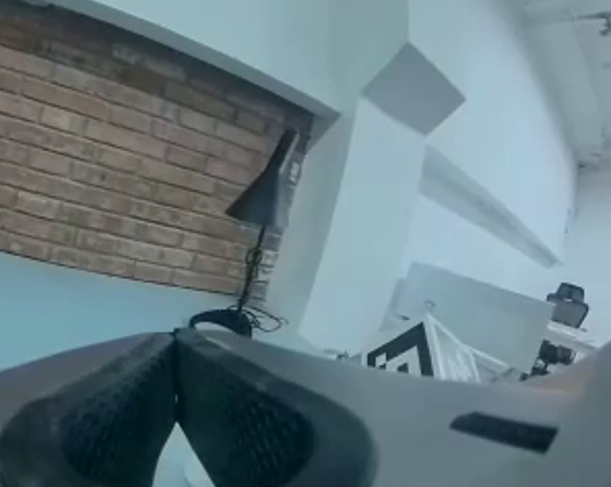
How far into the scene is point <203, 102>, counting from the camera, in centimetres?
80.7 centimetres

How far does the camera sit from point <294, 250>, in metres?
1.066 metres

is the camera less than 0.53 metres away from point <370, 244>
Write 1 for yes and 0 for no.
0

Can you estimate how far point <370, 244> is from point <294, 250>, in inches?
10.0 inches

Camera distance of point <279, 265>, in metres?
1.102 metres

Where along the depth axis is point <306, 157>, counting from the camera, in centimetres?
108.9 centimetres

